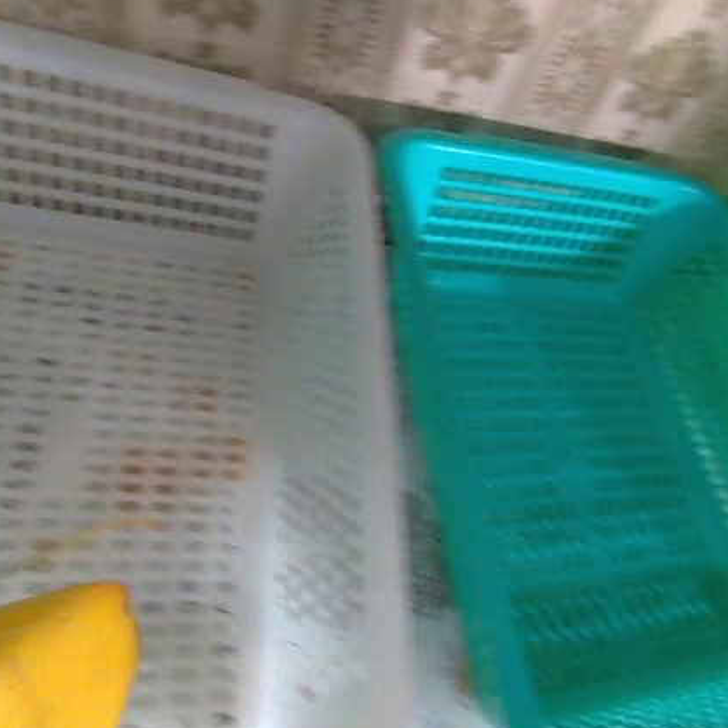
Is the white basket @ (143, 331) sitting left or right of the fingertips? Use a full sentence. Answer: The white basket @ (143, 331) lies to the gripper's left.
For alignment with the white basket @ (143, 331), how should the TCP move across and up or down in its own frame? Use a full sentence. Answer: In the tool frame, pointing the fingers straight at the white basket @ (143, 331) calls for a shift of 7.0 in left and 3.0 in down.
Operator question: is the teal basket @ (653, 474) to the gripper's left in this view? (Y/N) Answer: N.
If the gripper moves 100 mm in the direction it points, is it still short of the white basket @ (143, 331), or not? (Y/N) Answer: Y.
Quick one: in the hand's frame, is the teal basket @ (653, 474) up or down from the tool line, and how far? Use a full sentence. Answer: The up/down offset of the teal basket @ (653, 474) from the tool axis, in the tool frame, is 7.7 in down.
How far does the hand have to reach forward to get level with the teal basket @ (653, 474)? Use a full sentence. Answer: Along the gripper's pointing direction, the teal basket @ (653, 474) lies ahead of the fingertips by 12.2 in.
